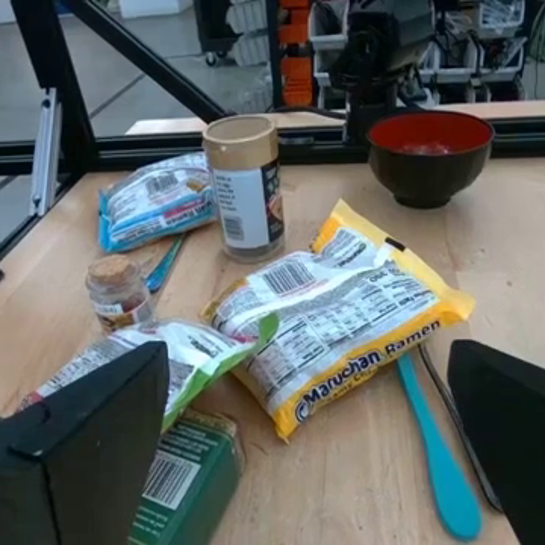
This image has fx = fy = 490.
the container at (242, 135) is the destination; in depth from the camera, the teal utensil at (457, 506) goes farther
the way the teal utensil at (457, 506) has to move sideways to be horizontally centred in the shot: left.
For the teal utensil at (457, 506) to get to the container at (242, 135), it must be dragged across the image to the left.
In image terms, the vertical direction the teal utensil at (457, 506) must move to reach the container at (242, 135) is up.
